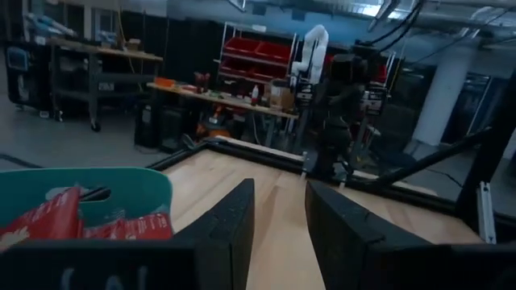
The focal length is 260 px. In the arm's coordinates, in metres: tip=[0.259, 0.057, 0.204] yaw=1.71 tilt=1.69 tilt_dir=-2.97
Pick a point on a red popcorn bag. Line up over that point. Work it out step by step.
Red popcorn bag: pixel (149, 226)
Spot straight below the gripper: below the picture
Gap right in the picture ≈ -0.102 m
Gap up in the picture ≈ 0.138 m
Picture right, in the arm's axes = (cos(yaw), sin(yaw)) = (cos(1.71), sin(1.71)) = (-0.139, 0.990)
Picture up, in the arm's axes = (-sin(yaw), cos(yaw)) = (-0.990, -0.139)
Move = gap right × picture right + gap up × picture up = -0.102 × (-0.139, 0.990) + 0.138 × (-0.990, -0.139) = (-0.122, -0.120) m
Target = tip + move = (0.259, 0.057) + (-0.122, -0.120) = (0.137, -0.063) m
Length of the move = √((-0.122)² + (-0.120)²) = 0.171 m
Lined up before the move (within 0.02 m)? 0.171 ≥ 0.02, so no
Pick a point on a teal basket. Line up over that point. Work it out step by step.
Teal basket: pixel (139, 185)
Spot straight below the gripper: below the picture
Gap right in the picture ≈ -0.137 m
Gap up in the picture ≈ 0.188 m
Picture right, in the arm's axes = (cos(yaw), sin(yaw)) = (cos(1.71), sin(1.71)) = (-0.139, 0.990)
Picture up, in the arm's axes = (-sin(yaw), cos(yaw)) = (-0.990, -0.139)
Move = gap right × picture right + gap up × picture up = -0.137 × (-0.139, 0.990) + 0.188 × (-0.990, -0.139) = (-0.167, -0.162) m
Target = tip + move = (0.259, 0.057) + (-0.167, -0.162) = (0.092, -0.105) m
Length of the move = √((-0.167)² + (-0.162)²) = 0.233 m
Lined up before the move (within 0.02 m)? 0.233 ≥ 0.02, so no
